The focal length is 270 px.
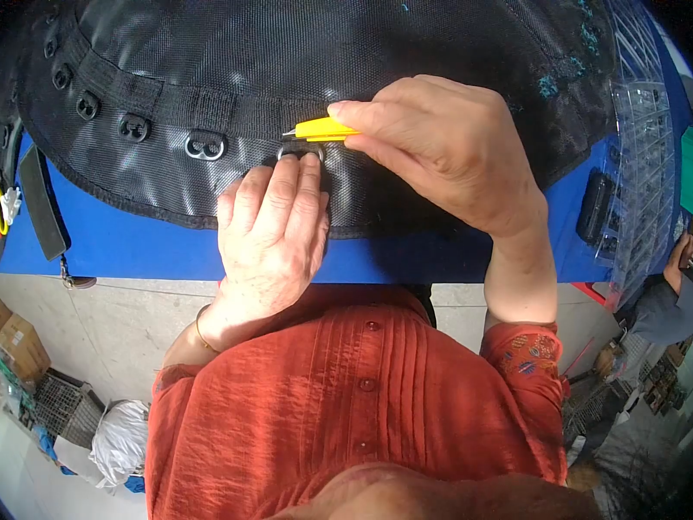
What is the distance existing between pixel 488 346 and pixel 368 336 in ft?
0.549

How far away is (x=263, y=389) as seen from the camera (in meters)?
0.187

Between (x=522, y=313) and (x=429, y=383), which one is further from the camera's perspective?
(x=522, y=313)

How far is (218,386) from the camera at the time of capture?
18.4 centimetres

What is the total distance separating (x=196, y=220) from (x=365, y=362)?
0.205 m

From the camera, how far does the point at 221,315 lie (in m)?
0.239

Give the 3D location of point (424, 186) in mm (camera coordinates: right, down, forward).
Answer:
(50, -47, 160)

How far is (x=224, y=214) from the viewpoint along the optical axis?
188 mm

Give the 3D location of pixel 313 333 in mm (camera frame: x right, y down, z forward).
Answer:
(-29, 67, 233)

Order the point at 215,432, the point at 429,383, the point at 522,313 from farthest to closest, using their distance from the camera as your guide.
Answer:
1. the point at 522,313
2. the point at 429,383
3. the point at 215,432

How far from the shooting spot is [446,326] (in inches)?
51.65

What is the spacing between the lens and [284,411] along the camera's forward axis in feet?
0.580

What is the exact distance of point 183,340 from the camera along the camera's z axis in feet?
0.899

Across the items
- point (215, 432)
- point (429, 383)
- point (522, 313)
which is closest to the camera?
point (215, 432)

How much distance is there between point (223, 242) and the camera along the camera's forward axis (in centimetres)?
19.8

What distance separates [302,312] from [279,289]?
0.421ft

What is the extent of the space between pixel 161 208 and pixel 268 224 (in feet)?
0.437

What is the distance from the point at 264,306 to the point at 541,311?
28.9 cm

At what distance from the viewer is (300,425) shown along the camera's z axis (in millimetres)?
173

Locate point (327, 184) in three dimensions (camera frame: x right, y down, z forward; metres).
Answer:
(-0.016, -0.065, 0.223)

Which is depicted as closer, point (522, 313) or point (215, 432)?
point (215, 432)

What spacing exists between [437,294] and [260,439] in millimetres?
1182
